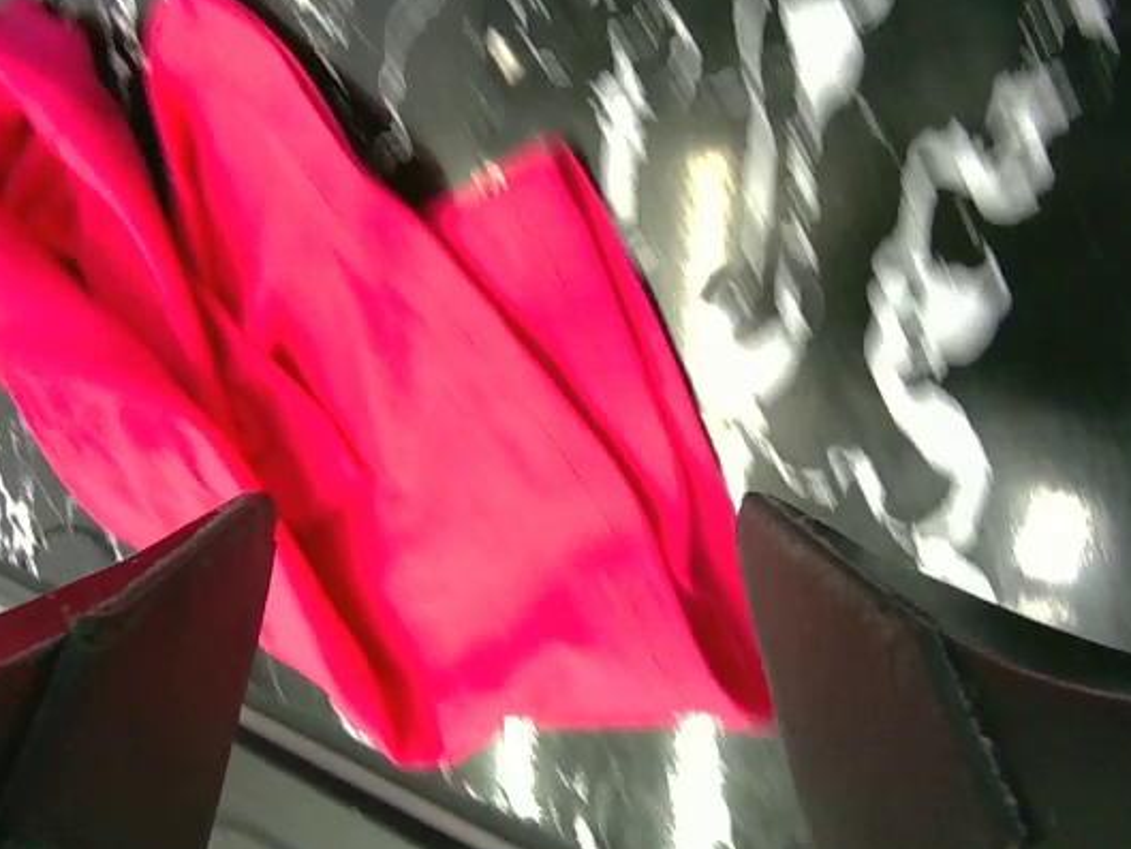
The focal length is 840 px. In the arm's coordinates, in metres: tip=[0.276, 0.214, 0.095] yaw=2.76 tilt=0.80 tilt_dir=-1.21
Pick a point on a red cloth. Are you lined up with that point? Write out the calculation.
Red cloth: at (450, 386)
Spot straight below the gripper: (688, 399)
Gap right in the picture: about -0.075 m
Gap up in the picture: about -0.007 m
Picture right, in the arm's axes = (cos(yaw), sin(yaw)) = (cos(2.76), sin(2.76)) = (-0.928, 0.372)
Picture up, in the arm's axes = (-sin(yaw), cos(yaw)) = (-0.372, -0.928)
Move = gap right * picture right + gap up * picture up = -0.075 * (-0.928, 0.372) + (-0.007) * (-0.372, -0.928) = (0.072, -0.021) m
Goal = tip + move = (0.276, 0.214) + (0.072, -0.021) = (0.348, 0.193) m
Length of the move = sqrt(0.072^2 + (-0.021)^2) = 0.075 m
Lined up (within 0.02 m)? 0.075 >= 0.02, so no
